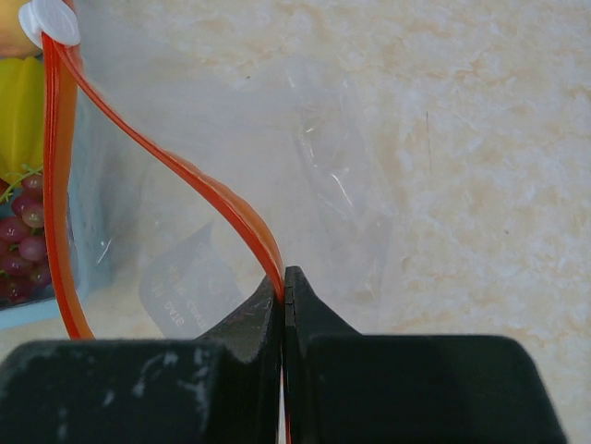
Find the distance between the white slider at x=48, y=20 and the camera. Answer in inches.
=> 4.6 inches
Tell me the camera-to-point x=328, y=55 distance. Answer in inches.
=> 14.7 inches
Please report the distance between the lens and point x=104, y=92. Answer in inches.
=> 12.9 inches
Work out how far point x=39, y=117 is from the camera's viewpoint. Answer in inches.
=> 10.6 inches
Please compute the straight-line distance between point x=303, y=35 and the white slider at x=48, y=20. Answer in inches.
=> 11.8 inches
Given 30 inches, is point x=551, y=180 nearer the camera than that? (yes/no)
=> Yes
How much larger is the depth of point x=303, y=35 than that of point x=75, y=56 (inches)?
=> 9.9 inches
